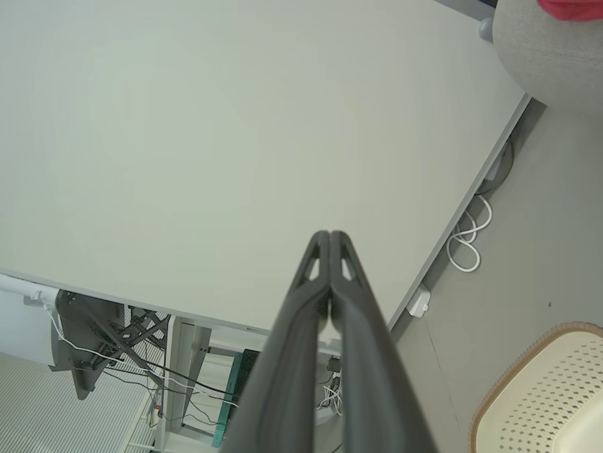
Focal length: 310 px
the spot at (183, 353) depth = 50.9 inches
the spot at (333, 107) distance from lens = 25.6 inches
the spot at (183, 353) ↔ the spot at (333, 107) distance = 44.9 inches
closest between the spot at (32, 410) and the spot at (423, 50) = The spot at (423, 50)
